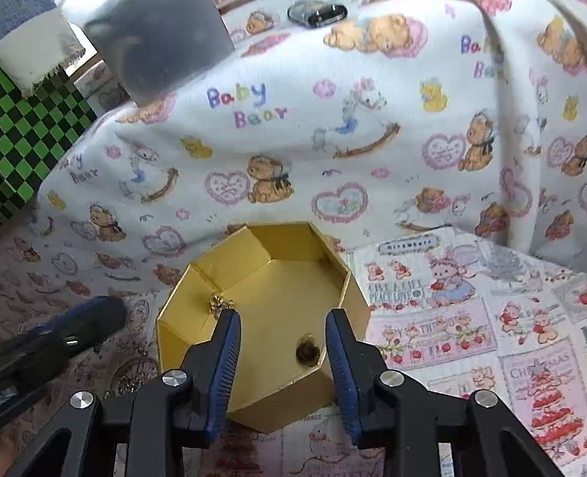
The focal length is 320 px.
**Question:** Is the distance from the camera to the point at column 270, row 393 smaller than the distance from the camera to the point at column 204, row 324?
1. No 2. Yes
**Answer:** 2

**Question:** Please tell me the depth of the point at column 54, row 242 as seen from the camera.
1. 233 mm 2. 358 mm
**Answer:** 1

**Question:** What's the distance to the point at column 343, row 98 from the camera position?
1. 142 mm 2. 65 mm
**Answer:** 1

